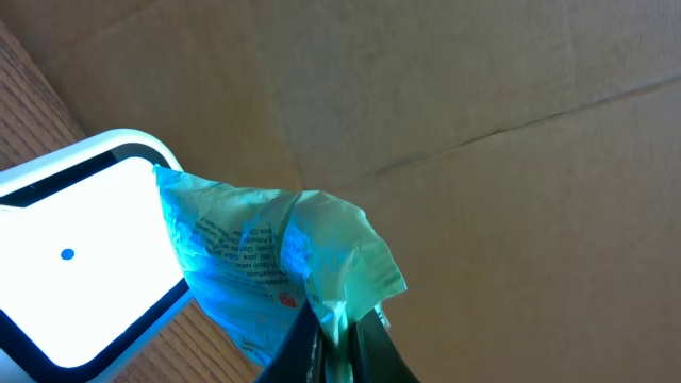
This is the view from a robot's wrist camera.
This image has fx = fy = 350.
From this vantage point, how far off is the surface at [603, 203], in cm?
21.9
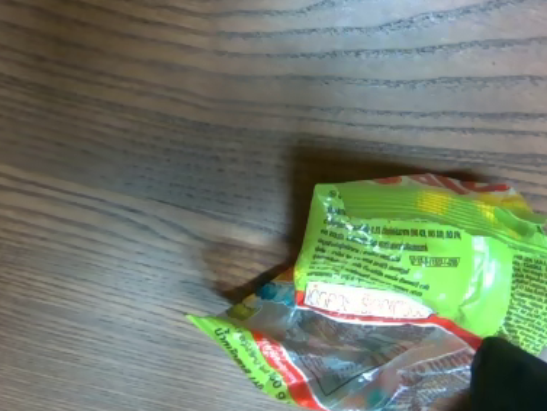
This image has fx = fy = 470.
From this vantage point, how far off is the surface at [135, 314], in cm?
23.8
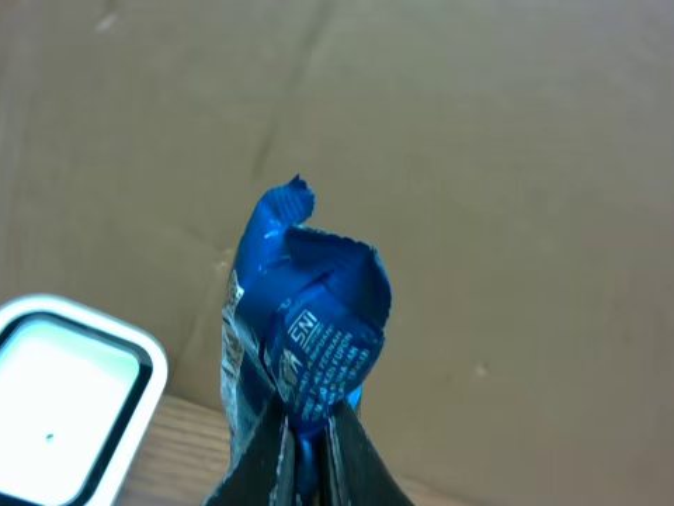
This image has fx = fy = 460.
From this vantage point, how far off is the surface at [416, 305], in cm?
29.6
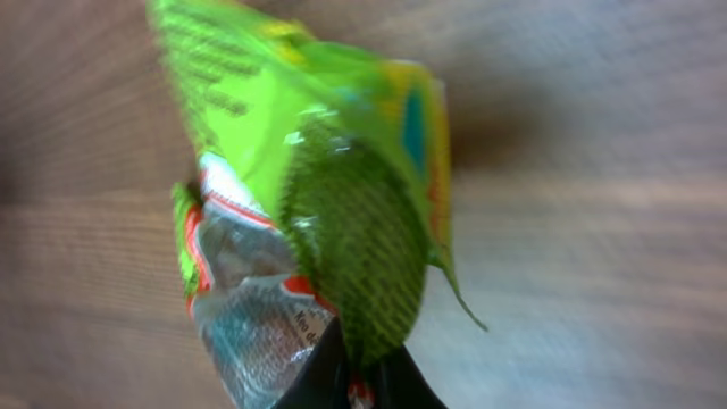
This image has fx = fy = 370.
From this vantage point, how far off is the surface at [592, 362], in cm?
13.6
